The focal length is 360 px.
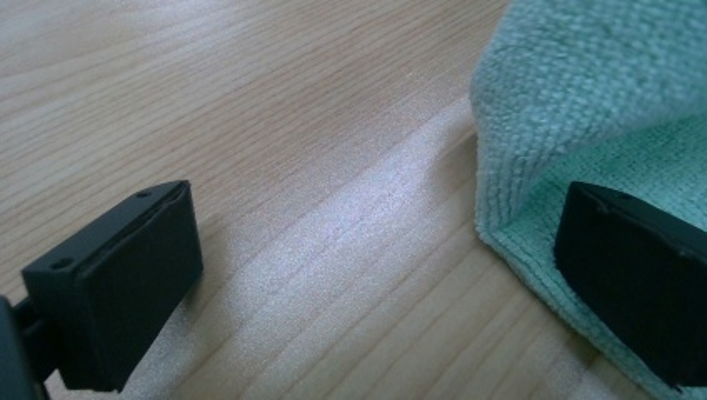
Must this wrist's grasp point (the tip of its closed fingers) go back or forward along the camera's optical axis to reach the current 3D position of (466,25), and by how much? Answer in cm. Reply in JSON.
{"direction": "forward", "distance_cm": 2.0}

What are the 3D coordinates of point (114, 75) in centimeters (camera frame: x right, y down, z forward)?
(-7.9, -4.1, 11.9)

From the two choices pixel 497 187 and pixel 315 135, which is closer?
pixel 497 187

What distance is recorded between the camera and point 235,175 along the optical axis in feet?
0.34

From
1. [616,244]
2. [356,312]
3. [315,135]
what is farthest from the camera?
[315,135]

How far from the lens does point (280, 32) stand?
128 millimetres

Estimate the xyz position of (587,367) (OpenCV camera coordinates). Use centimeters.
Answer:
(5.7, 4.1, 8.7)

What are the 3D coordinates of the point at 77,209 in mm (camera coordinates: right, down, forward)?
(-77, 2, 100)

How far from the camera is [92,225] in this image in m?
0.06

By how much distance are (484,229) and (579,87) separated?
0.04 m

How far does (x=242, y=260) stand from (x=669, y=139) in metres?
0.12

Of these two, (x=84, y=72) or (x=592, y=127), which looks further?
(x=84, y=72)

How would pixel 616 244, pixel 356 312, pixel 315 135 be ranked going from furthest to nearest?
pixel 315 135 → pixel 356 312 → pixel 616 244

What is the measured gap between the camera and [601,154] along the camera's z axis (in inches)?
3.80

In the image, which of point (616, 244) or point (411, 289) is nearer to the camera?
point (616, 244)

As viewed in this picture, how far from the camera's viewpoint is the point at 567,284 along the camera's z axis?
0.08m

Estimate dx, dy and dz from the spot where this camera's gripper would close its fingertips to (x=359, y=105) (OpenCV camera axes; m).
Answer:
(-0.008, -0.032, 0.004)

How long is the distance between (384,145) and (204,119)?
0.06m

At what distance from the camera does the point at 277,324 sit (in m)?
0.09

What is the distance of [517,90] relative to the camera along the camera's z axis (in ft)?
0.25

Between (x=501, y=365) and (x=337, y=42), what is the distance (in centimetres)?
11.1

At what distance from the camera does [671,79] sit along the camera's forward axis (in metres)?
0.07

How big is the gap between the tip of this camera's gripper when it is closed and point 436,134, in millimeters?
27

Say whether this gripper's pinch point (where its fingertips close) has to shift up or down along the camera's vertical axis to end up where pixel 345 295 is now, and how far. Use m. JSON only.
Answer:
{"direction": "down", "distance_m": 0.022}

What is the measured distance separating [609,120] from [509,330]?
5.3 cm

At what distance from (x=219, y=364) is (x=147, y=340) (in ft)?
0.08

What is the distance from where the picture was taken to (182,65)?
121mm
